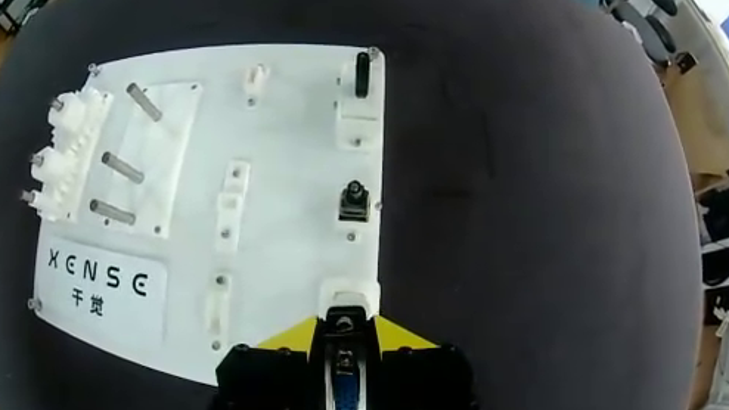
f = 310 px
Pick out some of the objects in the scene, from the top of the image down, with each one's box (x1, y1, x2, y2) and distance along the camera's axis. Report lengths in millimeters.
1. white assembly board: [31, 46, 385, 385]; 188 mm
2. metal peg: [125, 83, 162, 122]; 154 mm
3. metal peg: [100, 152, 145, 184]; 142 mm
4. black connector: [338, 180, 369, 223]; 171 mm
5. metal peg: [89, 199, 136, 226]; 140 mm

